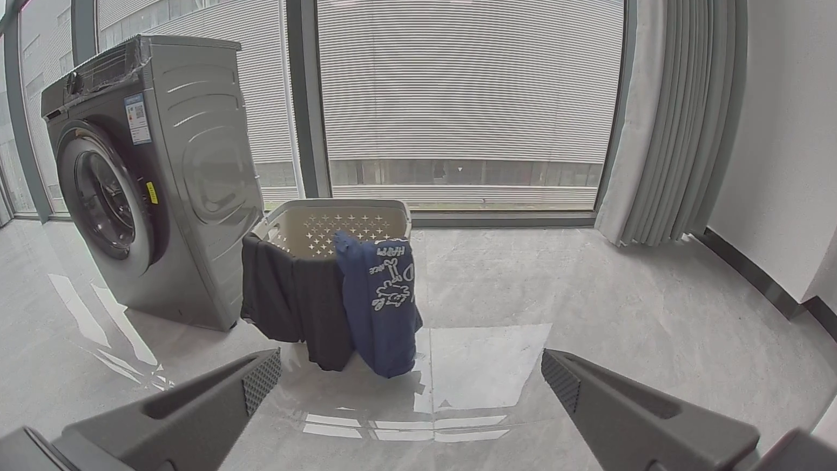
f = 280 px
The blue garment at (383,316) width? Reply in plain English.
In reality, the blue garment at (383,316) is 15 cm wide.
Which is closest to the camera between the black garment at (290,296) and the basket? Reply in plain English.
From the camera's viewpoint, the closer of the black garment at (290,296) and the basket is the black garment.
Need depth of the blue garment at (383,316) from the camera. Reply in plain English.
Looking through the camera, the blue garment at (383,316) is about 57 cm away.
